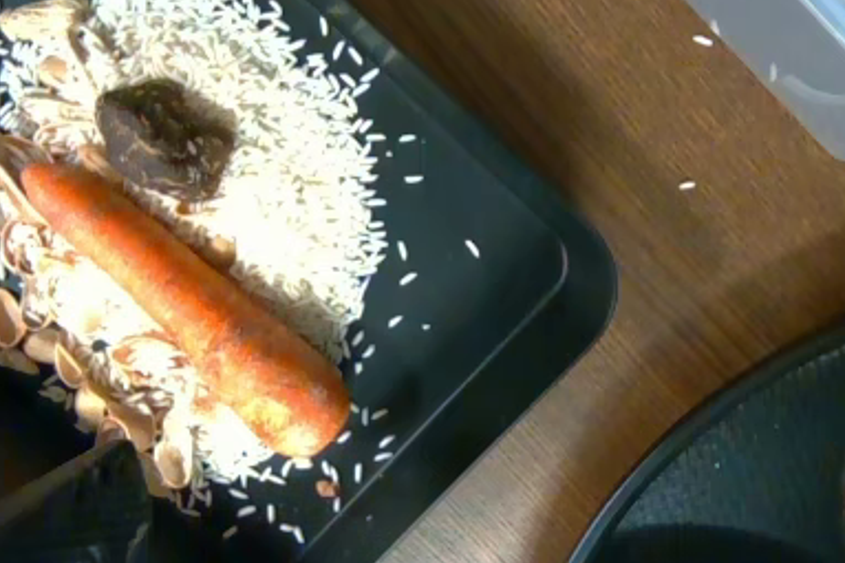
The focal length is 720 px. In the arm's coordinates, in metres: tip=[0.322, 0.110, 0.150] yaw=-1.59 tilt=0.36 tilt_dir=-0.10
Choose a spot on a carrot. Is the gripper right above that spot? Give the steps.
Carrot: pixel (270, 376)
Going straight down, the gripper lands at: (485, 277)
Gap right in the picture ≈ -0.068 m
Gap up in the picture ≈ -0.026 m
Picture right, in the arm's axes = (cos(yaw), sin(yaw)) = (cos(-1.59), sin(-1.59)) = (-0.019, -1.000)
Picture up, in the arm's axes = (-sin(yaw), cos(yaw)) = (1.000, -0.019)
Move = gap right · picture right + gap up · picture up = -0.068 · (-0.019, -1.000) + (-0.026) · (1.000, -0.019) = (-0.025, 0.068) m
Goal = tip + move = (0.322, 0.110) + (-0.025, 0.068) = (0.297, 0.178) m
Length of the move = √((-0.025)² + 0.068²) = 0.072 m
Lined up (within 0.02 m)? 0.072 ≥ 0.02, so no
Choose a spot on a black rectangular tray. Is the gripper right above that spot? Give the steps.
Black rectangular tray: pixel (506, 310)
Going straight down, the gripper lands at: (485, 277)
Gap right in the picture ≈ 0.007 m
Gap up in the picture ≈ -0.012 m
Picture right, in the arm's axes = (cos(yaw), sin(yaw)) = (cos(-1.59), sin(-1.59)) = (-0.019, -1.000)
Picture up, in the arm's axes = (-sin(yaw), cos(yaw)) = (1.000, -0.019)
Move = gap right · picture right + gap up · picture up = 0.007 · (-0.019, -1.000) + (-0.012) · (1.000, -0.019) = (-0.012, -0.007) m
Goal = tip + move = (0.322, 0.110) + (-0.012, -0.007) = (0.310, 0.103) m
Length of the move = √((-0.012)² + (-0.007)²) = 0.014 m
Lined up (within 0.02 m)? 0.014 < 0.02, so yes
